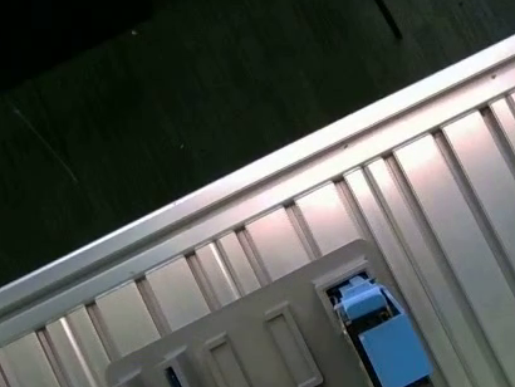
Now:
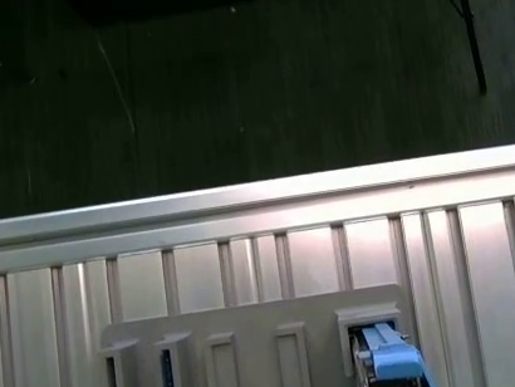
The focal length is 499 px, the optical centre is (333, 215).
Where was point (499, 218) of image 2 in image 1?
[433, 149]
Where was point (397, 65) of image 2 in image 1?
[310, 38]
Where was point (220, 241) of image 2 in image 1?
[186, 254]
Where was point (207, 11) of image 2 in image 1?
[110, 42]
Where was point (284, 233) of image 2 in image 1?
[243, 226]
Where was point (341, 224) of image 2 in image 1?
[292, 201]
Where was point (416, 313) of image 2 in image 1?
[386, 259]
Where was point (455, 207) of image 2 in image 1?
[390, 152]
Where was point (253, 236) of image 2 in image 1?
[215, 239]
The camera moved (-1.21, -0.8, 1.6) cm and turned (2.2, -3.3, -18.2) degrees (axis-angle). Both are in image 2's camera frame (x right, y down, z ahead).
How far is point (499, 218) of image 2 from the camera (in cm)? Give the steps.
In image 1: (433, 149)
Lens distortion: small
Corrected for the turn = (433, 149) rotated by (-2.2, 3.3, 18.2) degrees = (475, 207)
Shift in x = 475 - 499 = -24 px
Pixels from centre = 475 - 333 = 142 px
Depth = (focal length · move right - pixels from centre · move ahead) / shift = (499 · (-1.21) - 142 · 1.6) / (-24) = (-603.79 - 227.2) / (-24) = -830.99 / (-24) = 34.6 cm
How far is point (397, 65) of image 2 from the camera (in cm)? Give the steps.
In image 1: (310, 38)
Lens distortion: small
Corrected for the turn = (310, 38) rotated by (-2.2, 3.3, 18.2) degrees = (391, 65)
Shift in x = 391 - 397 = -6 px, too small to triangulate
Estimated depth ≈ 118.1 cm
